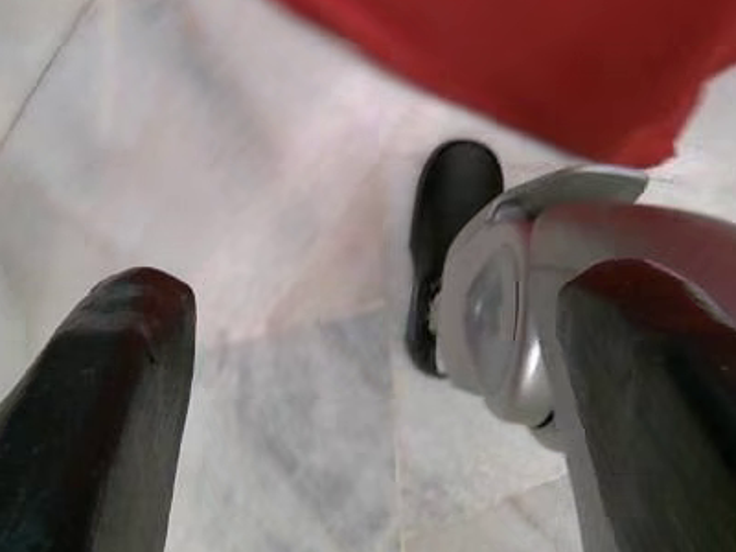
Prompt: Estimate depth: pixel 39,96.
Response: 59.6 centimeters

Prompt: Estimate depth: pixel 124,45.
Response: 58.7 centimeters

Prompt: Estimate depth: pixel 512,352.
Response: 27.1 centimeters

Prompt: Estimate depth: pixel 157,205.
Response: 61.2 centimeters

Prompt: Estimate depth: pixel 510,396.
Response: 27.5 centimeters

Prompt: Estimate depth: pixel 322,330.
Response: 62.7 centimeters

